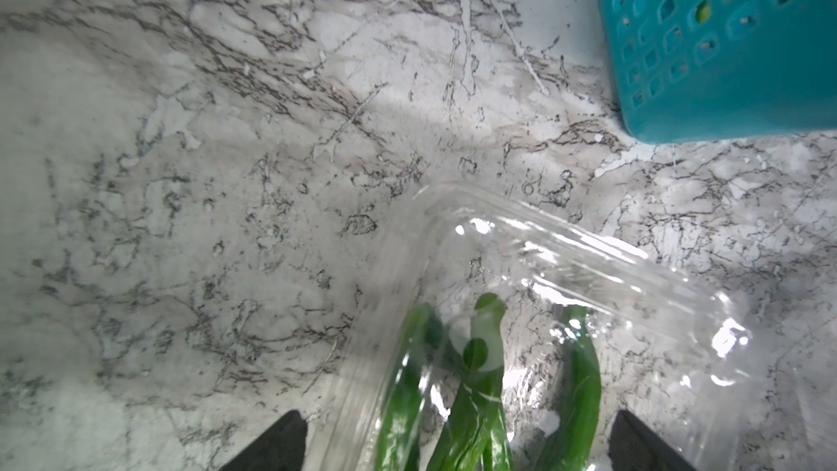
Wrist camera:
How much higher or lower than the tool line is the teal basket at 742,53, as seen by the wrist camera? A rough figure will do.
up by 10 centimetres
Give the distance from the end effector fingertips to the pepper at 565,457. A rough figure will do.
8 centimetres
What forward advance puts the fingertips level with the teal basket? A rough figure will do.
5 centimetres
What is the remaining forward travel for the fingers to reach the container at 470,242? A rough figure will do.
7 centimetres
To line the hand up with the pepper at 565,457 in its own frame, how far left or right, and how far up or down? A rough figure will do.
right by 5 centimetres, down by 6 centimetres
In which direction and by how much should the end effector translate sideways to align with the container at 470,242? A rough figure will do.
right by 1 centimetre
